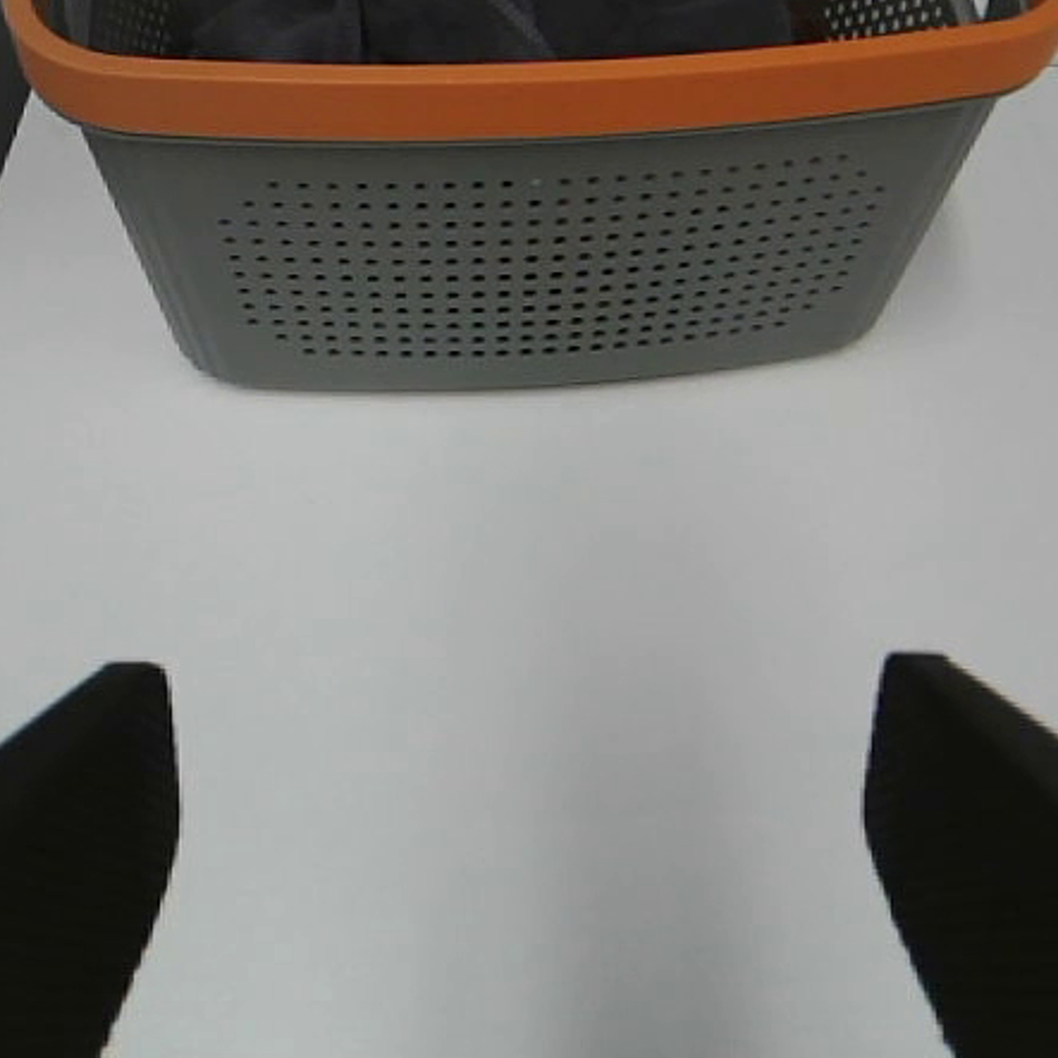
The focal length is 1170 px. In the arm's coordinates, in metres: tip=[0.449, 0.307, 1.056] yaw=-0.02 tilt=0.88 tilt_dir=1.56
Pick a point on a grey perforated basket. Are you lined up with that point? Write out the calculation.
Grey perforated basket: pixel (314, 263)
Where the gripper would land if lowered vertically: (501, 999)
Offset right in the picture ~ -0.075 m
Offset up in the picture ~ 0.247 m
Picture right, in the arm's axes = (cos(yaw), sin(yaw)) = (cos(-0.02), sin(-0.02)) = (1.000, -0.020)
Picture up, in the arm's axes = (-sin(yaw), cos(yaw)) = (0.020, 1.000)
Move = offset right * picture right + offset up * picture up = -0.075 * (1.000, -0.020) + 0.247 * (0.020, 1.000) = (-0.070, 0.248) m
New position = tip + move = (0.449, 0.307) + (-0.070, 0.248) = (0.379, 0.555) m
Length of the move = sqrt((-0.070)**2 + 0.248**2) = 0.258 m
Lined up (within 0.02 m)? 0.258 >= 0.02, so no
